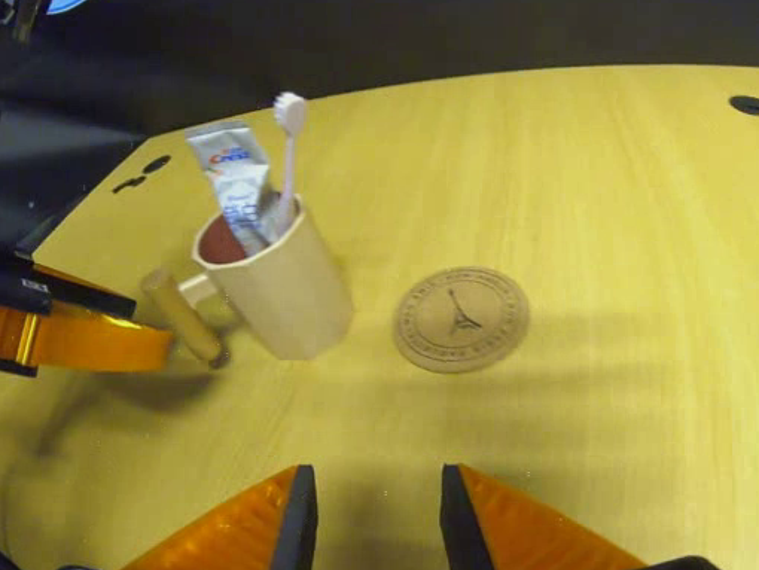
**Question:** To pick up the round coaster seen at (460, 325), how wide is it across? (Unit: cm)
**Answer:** In reality, the round coaster seen at (460, 325) is 8.5 cm wide.

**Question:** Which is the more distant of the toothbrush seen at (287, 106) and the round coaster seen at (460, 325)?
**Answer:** Of the toothbrush seen at (287, 106) and the round coaster seen at (460, 325), the more remote from the camera is the round coaster.

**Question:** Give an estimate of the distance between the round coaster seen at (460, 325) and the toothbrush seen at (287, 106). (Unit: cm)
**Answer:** The vector from the round coaster seen at (460, 325) to the toothbrush seen at (287, 106) has a length of 17.6 cm.

